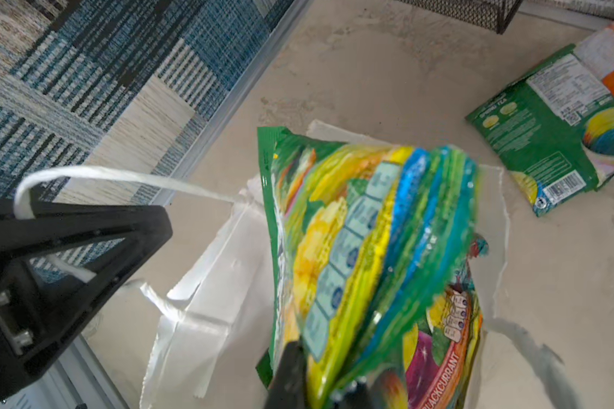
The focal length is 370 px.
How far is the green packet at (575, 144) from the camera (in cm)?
38.6
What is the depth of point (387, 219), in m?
0.083
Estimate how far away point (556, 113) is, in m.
0.411
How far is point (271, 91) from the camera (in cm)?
61.0
